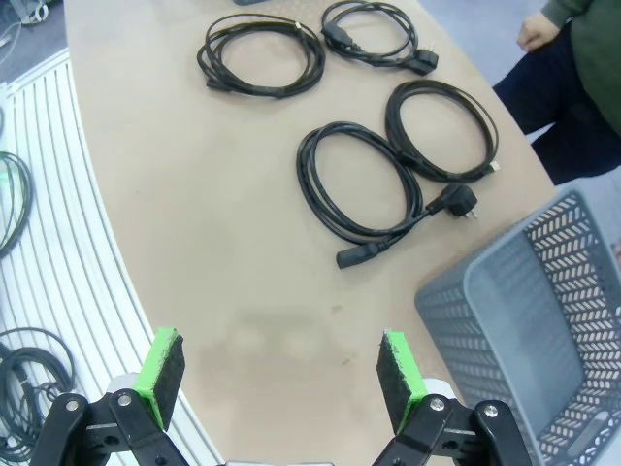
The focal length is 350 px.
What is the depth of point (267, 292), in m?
0.376
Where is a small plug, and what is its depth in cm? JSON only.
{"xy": [456, 198], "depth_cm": 40.0}
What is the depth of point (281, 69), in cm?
44.8
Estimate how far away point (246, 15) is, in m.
0.446
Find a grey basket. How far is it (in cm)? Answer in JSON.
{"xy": [522, 319], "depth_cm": 40.4}
